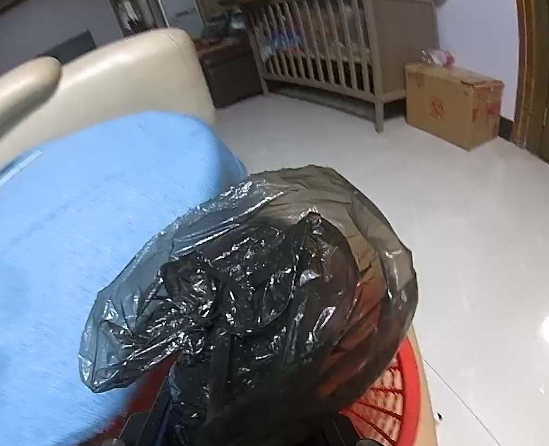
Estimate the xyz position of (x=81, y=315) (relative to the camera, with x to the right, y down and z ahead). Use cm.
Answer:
(-13.1, 5.8, 18.7)

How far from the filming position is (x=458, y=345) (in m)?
0.731

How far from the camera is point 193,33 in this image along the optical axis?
12.816ft

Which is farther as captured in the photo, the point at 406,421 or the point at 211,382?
the point at 406,421

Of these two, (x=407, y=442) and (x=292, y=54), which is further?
(x=292, y=54)

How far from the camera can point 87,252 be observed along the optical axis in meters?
0.244

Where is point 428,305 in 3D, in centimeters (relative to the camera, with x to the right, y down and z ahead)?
(45.3, 21.4, 85.1)

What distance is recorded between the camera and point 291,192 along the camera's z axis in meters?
0.100

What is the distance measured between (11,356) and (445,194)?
1.446 m

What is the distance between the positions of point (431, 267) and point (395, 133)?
102.5 centimetres

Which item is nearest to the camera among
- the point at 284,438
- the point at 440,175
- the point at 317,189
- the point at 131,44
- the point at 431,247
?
the point at 284,438

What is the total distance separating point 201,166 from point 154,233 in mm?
103

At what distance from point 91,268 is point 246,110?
2389mm

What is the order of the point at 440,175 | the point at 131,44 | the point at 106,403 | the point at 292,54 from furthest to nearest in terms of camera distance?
the point at 292,54
the point at 440,175
the point at 131,44
the point at 106,403

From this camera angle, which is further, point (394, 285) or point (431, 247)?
point (431, 247)

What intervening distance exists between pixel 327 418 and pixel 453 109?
6.026 feet

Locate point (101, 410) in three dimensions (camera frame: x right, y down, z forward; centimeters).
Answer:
(-9.2, 9.7, 13.4)

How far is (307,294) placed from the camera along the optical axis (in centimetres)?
7.8

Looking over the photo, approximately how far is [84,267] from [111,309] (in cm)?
17.2

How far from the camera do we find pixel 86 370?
0.273 feet

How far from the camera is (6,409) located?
0.131 metres

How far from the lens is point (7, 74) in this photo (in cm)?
58.2

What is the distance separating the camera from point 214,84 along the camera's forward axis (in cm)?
246.2
